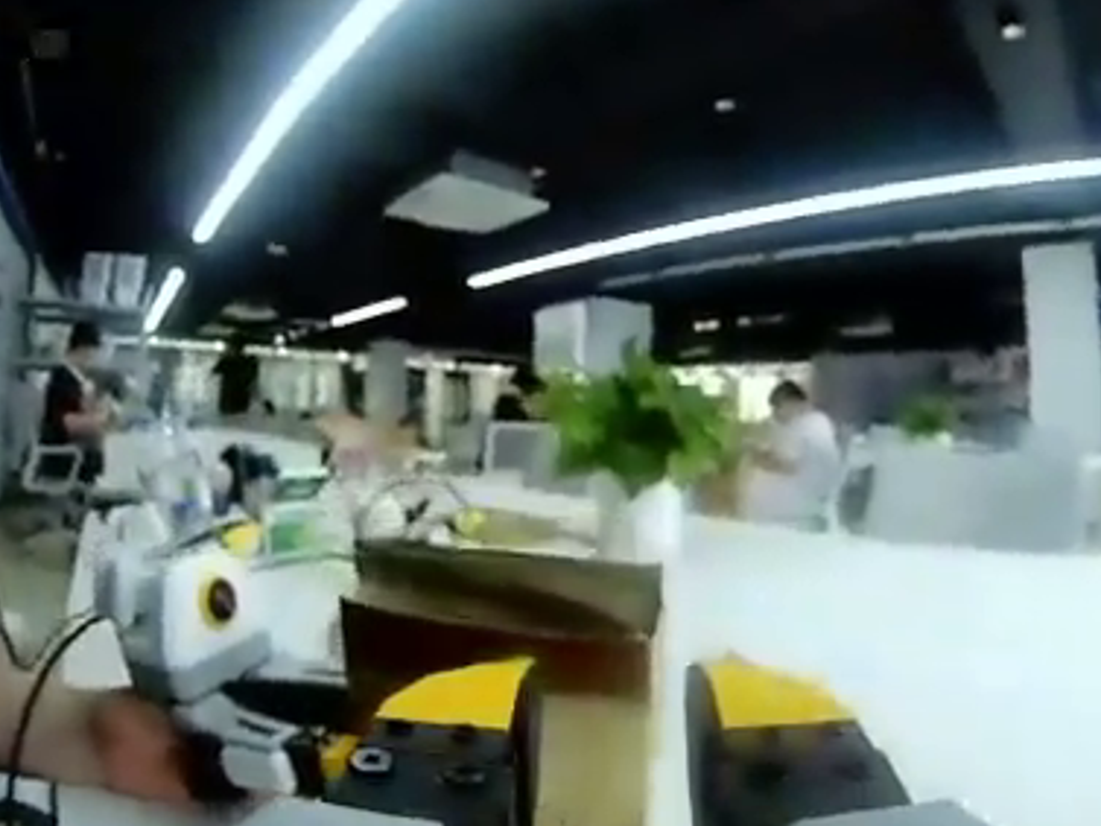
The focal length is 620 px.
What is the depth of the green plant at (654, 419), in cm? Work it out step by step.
Real size ~ 26.7 cm
Opposite edges: (562, 449), (718, 400)
Size in pixels = sqrt((718 - 562)**2 + (449 - 400)**2) = 164 px
Depth = focal length * real size / size in pixels = 620 * 26.7 / 164 = 100.9 cm
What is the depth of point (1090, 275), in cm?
406.1
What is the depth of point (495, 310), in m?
5.66
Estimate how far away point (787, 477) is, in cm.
286.3
